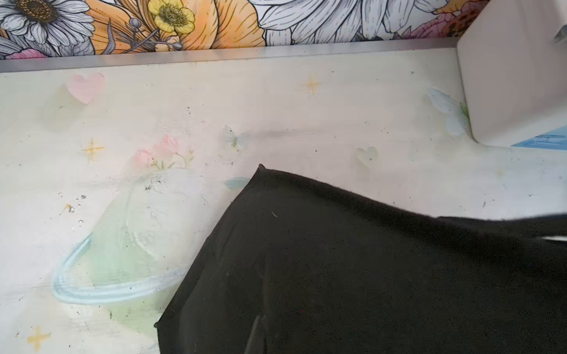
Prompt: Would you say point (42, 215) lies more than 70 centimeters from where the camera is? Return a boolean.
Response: False

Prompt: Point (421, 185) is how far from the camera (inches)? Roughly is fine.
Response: 16 inches.

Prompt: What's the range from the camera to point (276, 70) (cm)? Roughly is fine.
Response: 43 centimeters.

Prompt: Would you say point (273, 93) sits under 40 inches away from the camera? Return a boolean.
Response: True

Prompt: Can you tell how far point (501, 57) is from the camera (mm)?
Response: 379 millimeters.

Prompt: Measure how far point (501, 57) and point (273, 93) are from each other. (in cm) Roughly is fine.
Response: 32 centimeters.

